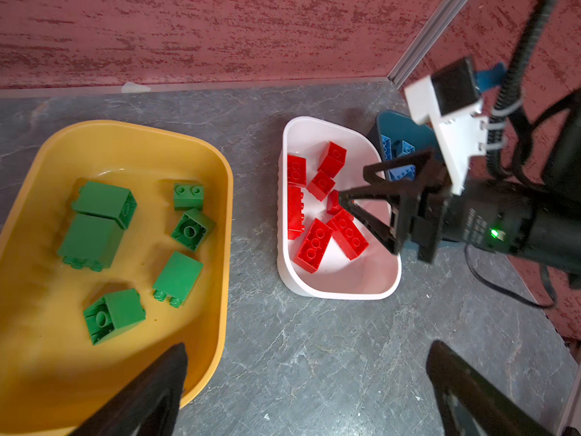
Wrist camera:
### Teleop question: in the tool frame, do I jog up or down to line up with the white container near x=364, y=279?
It's down.

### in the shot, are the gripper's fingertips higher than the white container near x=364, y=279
No.

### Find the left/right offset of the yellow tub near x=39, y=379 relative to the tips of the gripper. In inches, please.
Roughly 8.6 in left.

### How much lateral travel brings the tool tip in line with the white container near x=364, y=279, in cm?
Around 8.7 cm right.

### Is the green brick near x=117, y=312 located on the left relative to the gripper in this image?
Yes

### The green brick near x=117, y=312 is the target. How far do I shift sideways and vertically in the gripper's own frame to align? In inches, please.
Go 6.5 in left and 3.2 in down.

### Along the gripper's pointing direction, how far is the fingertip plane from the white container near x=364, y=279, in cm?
Approx. 21.8 cm.

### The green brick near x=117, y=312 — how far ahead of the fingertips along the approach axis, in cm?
That'd be 9.9 cm.

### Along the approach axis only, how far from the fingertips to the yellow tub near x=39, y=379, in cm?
The yellow tub near x=39, y=379: 6.5 cm.

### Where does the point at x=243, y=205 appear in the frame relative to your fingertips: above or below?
In the frame, the point at x=243, y=205 is above the fingertips.

